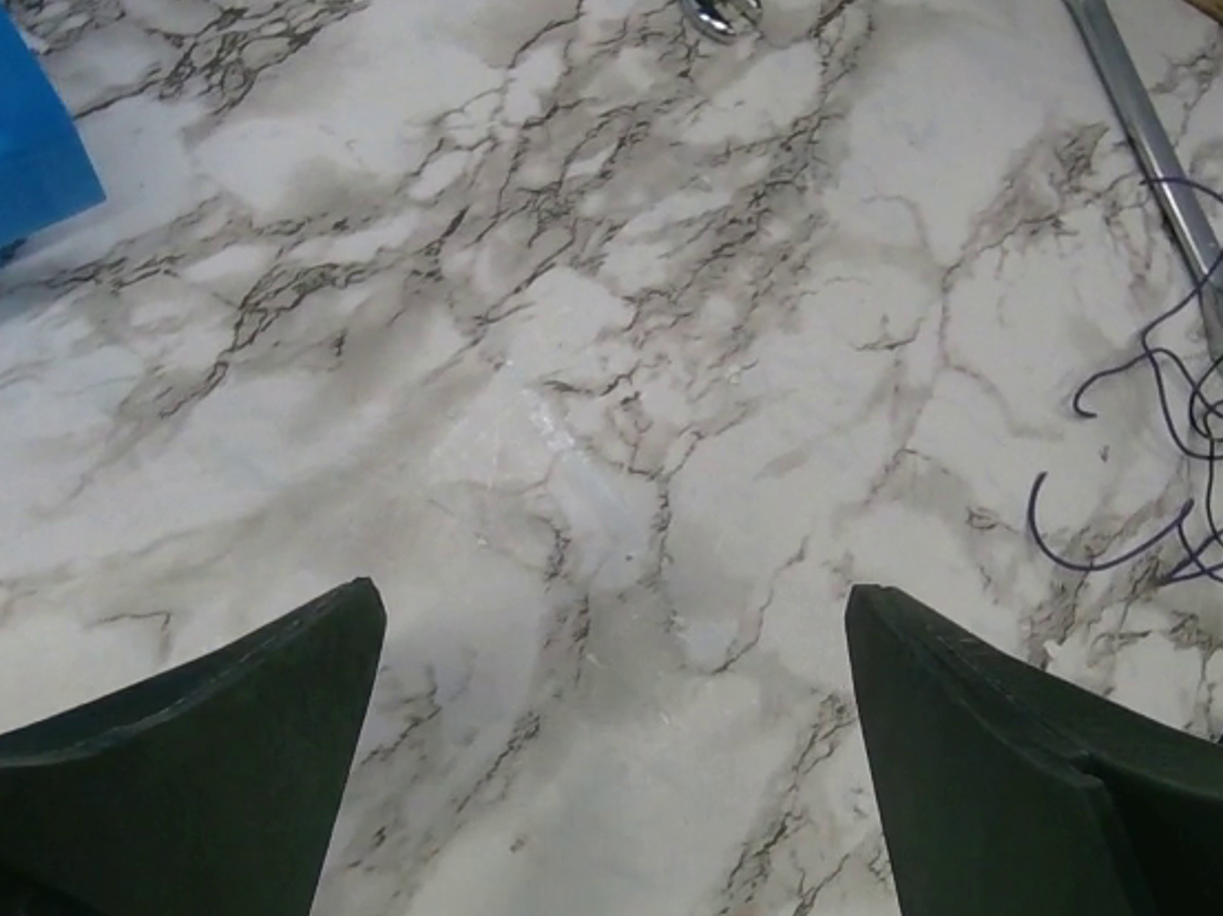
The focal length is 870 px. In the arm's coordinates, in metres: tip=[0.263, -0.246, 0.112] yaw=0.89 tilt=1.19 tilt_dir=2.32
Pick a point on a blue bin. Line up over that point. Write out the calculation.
Blue bin: at (18, 171)
Spot straight below the gripper: (514, 667)
Error right in the image ≈ -0.118 m
Error up in the image ≈ 0.091 m
Image right, in the arm's axes = (cos(yaw), sin(yaw)) = (cos(0.89), sin(0.89)) = (0.629, 0.777)
Image up, in the arm's axes = (-sin(yaw), cos(yaw)) = (-0.777, 0.629)
Move = error right × image right + error up × image up = -0.118 × (0.629, 0.777) + 0.091 × (-0.777, 0.629) = (-0.145, -0.034) m
New position = tip + move = (0.263, -0.246) + (-0.145, -0.034) = (0.118, -0.280) m
Distance to move = √((-0.145)² + (-0.034)²) = 0.149 m
Lined up to begin with (within 0.02 m)? 0.149 ≥ 0.02, so no
